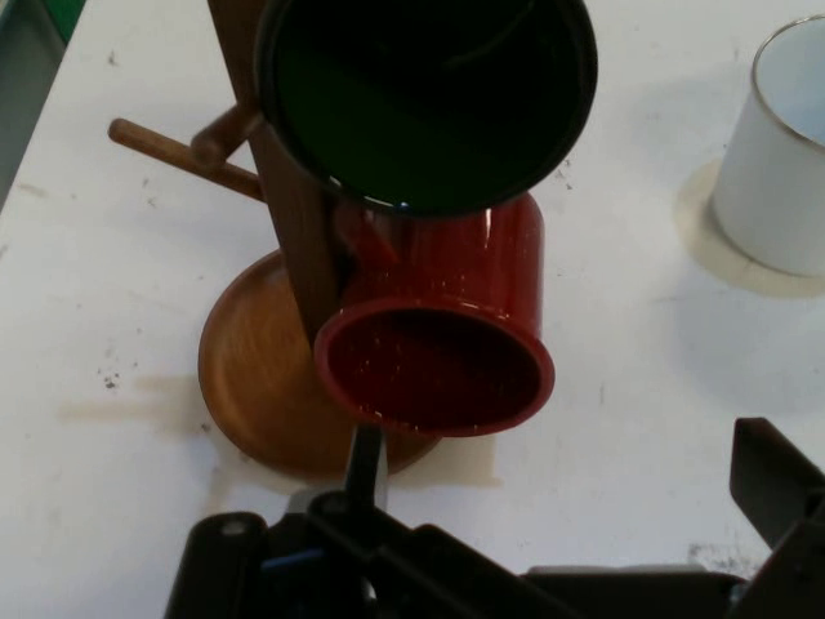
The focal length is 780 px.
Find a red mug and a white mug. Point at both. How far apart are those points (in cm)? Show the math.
Red mug: at (445, 330), depth ≈ 38.2 cm
White mug: at (779, 168), depth ≈ 38.9 cm
Gap across the image ≈ 18.4 cm
Depth gap = 38.9 − 38.2 = 0.7 cm
Total distance = √(gap across the image² + depth gap²) = √(18.4² + 0.7²) = 18.4 cm
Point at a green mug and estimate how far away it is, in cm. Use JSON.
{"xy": [426, 96], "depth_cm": 26.4}
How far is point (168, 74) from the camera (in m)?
0.562
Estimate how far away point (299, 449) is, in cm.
37.8
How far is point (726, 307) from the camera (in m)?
0.431
